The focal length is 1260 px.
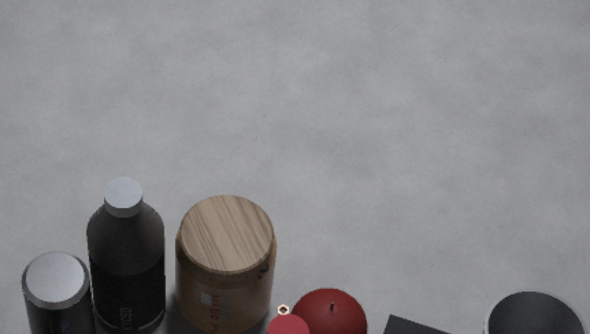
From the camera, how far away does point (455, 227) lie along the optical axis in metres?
1.179

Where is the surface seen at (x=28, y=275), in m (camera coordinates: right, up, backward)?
(-0.206, -0.084, -0.958)

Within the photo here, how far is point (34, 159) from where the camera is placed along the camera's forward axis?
1189 millimetres

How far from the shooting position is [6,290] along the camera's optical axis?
1.101 meters

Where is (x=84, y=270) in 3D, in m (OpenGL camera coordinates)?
(-0.163, -0.080, -0.965)

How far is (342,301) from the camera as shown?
3.451 feet

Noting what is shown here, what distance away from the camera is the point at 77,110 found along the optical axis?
1228 millimetres

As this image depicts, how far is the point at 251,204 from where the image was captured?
3.450 ft

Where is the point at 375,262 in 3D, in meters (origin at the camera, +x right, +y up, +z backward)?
(0.073, -0.087, -1.150)

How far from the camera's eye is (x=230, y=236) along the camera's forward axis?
103.1 centimetres

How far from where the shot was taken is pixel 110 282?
3.312 ft

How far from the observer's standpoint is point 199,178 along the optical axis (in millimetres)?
1190
